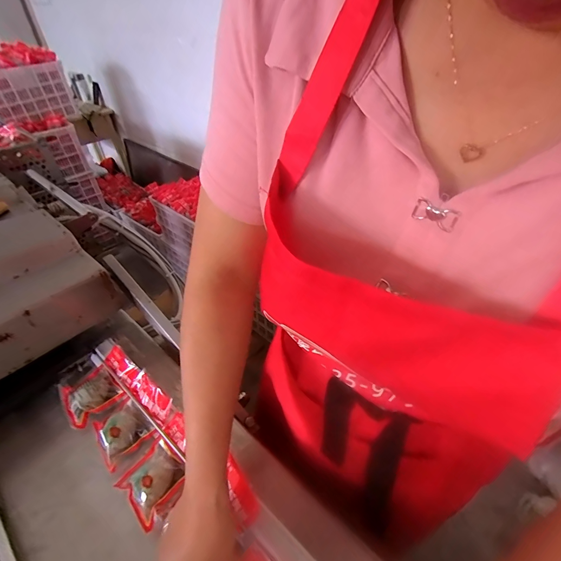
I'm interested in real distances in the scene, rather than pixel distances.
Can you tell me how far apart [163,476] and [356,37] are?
1.605 ft

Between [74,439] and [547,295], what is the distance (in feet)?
1.950

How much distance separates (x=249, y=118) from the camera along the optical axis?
0.689 feet

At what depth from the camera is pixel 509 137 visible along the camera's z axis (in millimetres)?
145

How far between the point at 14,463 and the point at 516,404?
0.629m

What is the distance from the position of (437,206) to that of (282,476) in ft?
1.845

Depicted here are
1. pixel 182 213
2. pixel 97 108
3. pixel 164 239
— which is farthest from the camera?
pixel 97 108

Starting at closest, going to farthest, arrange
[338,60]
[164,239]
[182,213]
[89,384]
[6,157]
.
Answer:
[338,60]
[89,384]
[6,157]
[182,213]
[164,239]

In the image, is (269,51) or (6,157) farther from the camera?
(6,157)

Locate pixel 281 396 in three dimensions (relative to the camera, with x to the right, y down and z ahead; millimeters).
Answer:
(2, 170, 439)

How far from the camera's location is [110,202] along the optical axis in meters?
2.049

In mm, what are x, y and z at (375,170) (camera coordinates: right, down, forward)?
(57, -66, 181)

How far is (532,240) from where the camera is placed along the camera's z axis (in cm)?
13.8

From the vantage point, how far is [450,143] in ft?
0.528

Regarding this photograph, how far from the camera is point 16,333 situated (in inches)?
17.94

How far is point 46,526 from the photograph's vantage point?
382 millimetres

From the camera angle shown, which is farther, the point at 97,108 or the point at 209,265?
the point at 97,108

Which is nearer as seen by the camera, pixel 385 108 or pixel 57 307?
pixel 385 108

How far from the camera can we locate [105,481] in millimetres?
421

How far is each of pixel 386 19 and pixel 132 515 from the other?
1.821ft

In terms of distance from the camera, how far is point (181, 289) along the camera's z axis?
922mm

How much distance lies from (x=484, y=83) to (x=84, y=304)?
59.7 cm

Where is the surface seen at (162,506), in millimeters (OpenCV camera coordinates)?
(-151, 288, 382)
